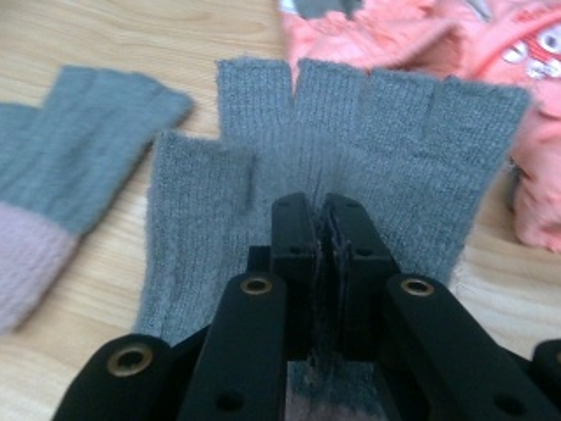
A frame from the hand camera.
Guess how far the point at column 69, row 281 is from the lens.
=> approximately 18.1 centimeters
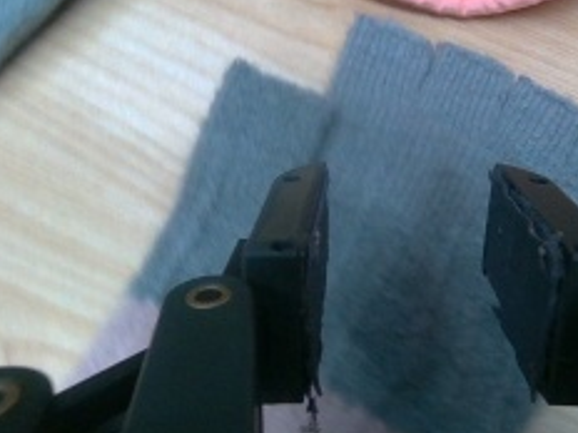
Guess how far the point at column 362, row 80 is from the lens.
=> approximately 12.5 centimeters
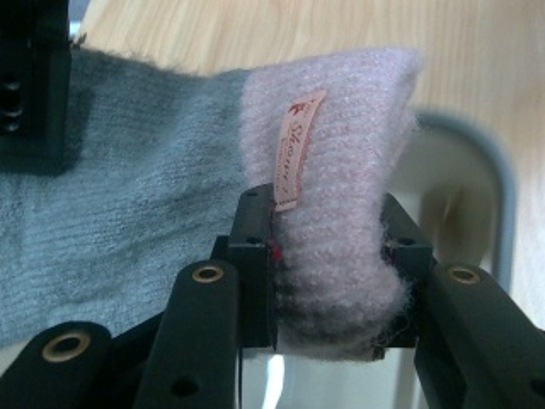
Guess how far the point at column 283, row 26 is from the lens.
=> approximately 32.5 centimeters
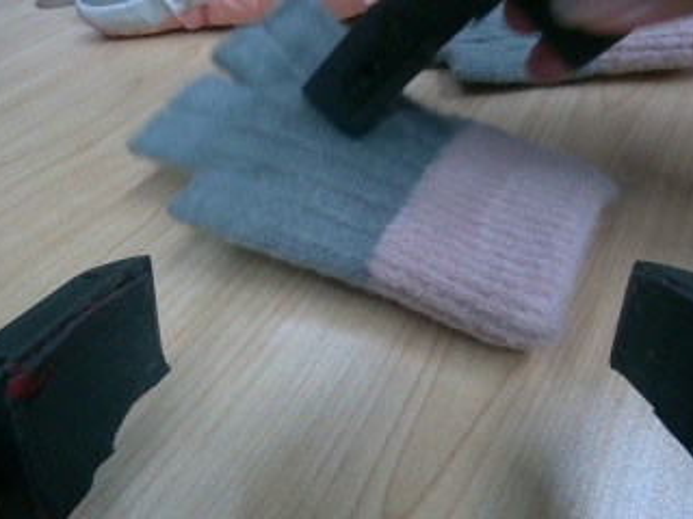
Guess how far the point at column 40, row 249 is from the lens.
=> approximately 17.4 centimeters
